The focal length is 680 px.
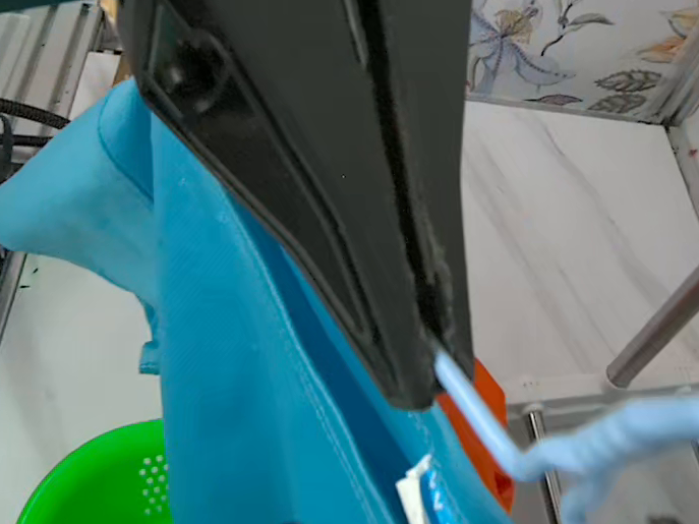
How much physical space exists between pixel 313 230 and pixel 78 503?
1.369 ft

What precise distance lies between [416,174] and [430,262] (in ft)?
0.044

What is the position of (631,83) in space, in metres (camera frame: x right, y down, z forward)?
(0.389, -0.229, 0.870)

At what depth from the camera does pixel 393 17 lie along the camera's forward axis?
9.7 cm

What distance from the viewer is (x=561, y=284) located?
69.8 cm

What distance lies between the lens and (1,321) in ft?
1.988

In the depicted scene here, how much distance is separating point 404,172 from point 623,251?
2.285ft

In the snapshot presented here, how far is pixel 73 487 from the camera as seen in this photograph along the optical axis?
46.2 cm

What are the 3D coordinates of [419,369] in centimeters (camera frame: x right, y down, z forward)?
(1.2, 1.5, 11.0)

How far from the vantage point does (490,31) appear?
2.670 ft

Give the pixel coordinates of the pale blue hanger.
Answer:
[682,427]

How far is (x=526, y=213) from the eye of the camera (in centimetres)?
74.0

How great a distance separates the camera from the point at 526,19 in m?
0.799

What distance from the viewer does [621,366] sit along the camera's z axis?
558mm
